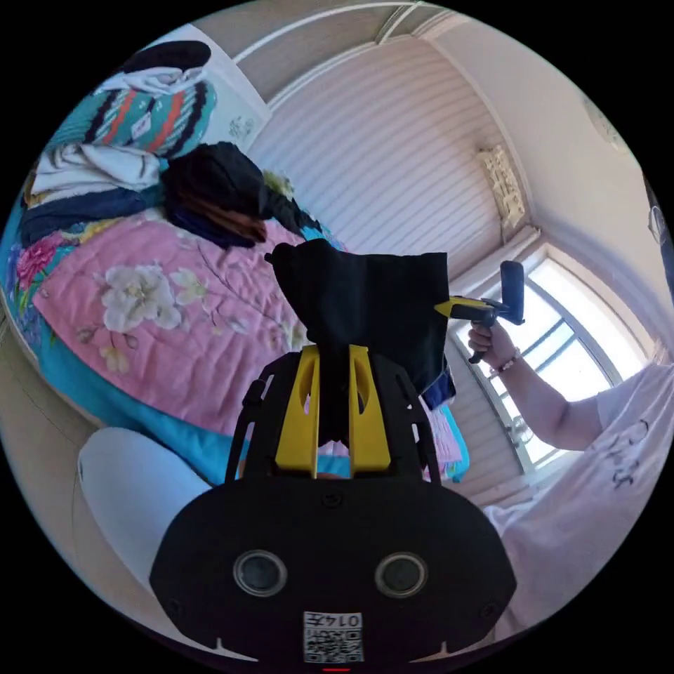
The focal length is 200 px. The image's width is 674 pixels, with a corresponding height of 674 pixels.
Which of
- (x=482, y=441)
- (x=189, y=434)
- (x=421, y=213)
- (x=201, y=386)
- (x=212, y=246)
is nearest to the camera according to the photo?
(x=189, y=434)

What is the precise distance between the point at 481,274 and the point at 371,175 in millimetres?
1687

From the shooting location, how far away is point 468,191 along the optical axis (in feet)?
4.93

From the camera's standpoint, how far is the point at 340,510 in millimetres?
43

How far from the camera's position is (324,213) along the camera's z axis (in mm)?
1712

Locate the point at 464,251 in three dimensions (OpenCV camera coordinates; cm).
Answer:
(154.9, -115.4, 202.7)

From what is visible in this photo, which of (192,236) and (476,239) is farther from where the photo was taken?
(476,239)

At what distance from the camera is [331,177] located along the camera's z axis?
147.0 centimetres

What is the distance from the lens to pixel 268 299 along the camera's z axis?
0.41m

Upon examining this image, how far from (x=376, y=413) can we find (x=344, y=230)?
2.15m

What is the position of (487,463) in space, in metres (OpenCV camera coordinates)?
(1.279, 1.033, 1.243)

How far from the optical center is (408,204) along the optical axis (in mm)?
1672

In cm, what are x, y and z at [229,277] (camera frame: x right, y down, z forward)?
(-21.7, -13.1, 34.2)

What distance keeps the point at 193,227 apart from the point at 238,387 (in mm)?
357

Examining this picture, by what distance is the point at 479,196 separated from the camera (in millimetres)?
1530

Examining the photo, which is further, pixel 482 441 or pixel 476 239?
pixel 476 239

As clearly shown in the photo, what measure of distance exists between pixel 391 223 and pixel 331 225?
0.63 metres

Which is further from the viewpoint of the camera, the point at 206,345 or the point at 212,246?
the point at 212,246

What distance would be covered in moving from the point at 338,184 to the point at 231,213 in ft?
5.50

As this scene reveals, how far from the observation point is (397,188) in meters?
1.55

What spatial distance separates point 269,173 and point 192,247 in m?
1.19

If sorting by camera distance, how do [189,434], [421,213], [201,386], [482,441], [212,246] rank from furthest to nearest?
[421,213] → [482,441] → [212,246] → [201,386] → [189,434]

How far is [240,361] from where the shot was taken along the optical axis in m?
0.27
